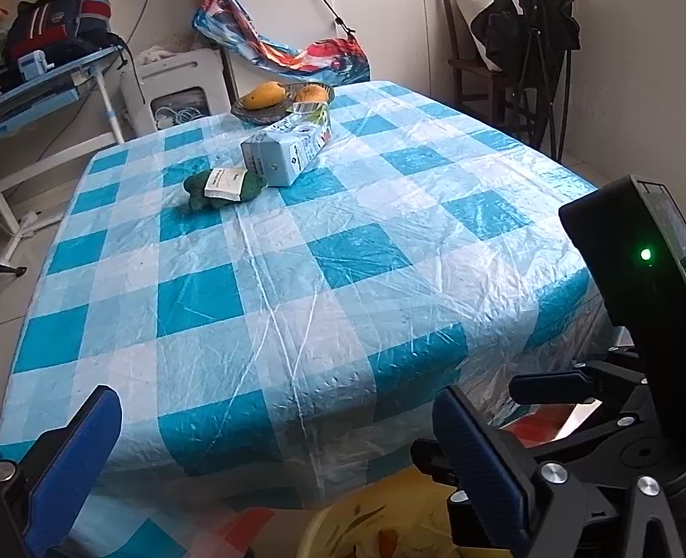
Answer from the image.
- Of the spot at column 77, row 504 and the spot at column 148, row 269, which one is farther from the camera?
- the spot at column 148, row 269
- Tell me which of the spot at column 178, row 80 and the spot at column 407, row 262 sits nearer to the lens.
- the spot at column 407, row 262
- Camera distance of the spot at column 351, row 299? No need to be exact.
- 23 cm
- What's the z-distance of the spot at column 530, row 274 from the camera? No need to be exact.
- 23 cm
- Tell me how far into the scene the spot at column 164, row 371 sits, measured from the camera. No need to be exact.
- 19 cm
